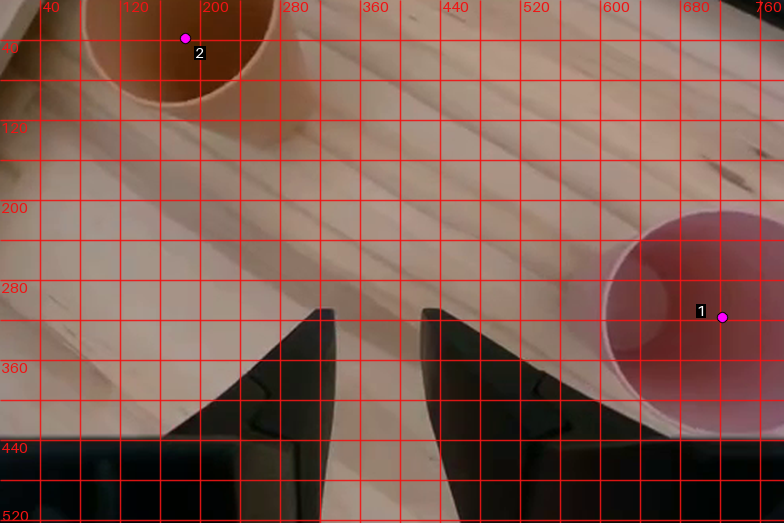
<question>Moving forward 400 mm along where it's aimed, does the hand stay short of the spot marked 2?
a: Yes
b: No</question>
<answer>b</answer>
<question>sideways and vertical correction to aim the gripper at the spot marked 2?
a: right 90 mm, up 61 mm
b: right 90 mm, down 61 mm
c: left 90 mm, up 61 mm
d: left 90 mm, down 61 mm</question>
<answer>c</answer>
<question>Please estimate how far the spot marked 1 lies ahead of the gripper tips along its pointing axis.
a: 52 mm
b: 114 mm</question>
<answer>b</answer>
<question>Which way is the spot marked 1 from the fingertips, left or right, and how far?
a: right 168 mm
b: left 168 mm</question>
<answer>a</answer>
